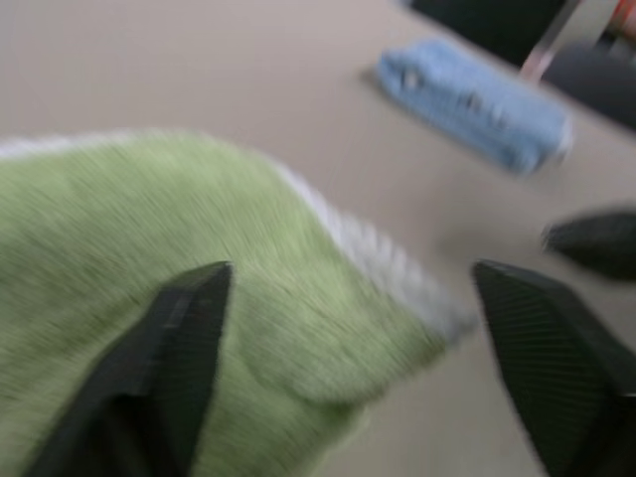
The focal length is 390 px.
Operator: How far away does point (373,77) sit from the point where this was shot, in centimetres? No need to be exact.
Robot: I'd estimate 35 centimetres.
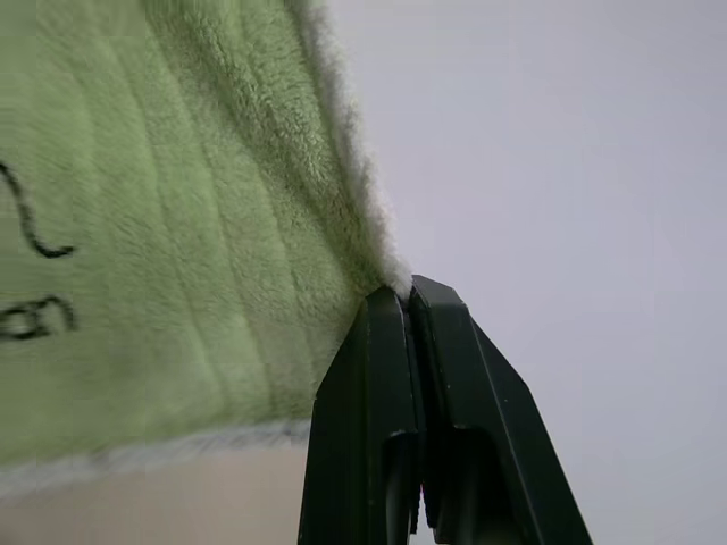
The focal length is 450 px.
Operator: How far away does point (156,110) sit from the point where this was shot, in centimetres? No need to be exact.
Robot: I'd estimate 10 centimetres.
